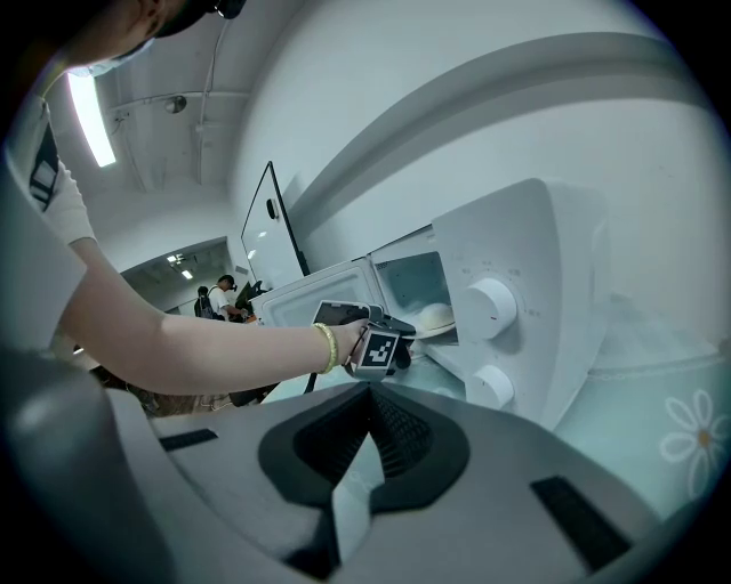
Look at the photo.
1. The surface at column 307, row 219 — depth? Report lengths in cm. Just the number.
117.6
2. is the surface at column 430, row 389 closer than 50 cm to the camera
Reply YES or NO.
YES
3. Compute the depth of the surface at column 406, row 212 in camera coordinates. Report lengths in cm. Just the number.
71.1
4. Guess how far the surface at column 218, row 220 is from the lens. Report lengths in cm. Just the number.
204.7
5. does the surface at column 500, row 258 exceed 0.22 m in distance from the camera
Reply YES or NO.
NO
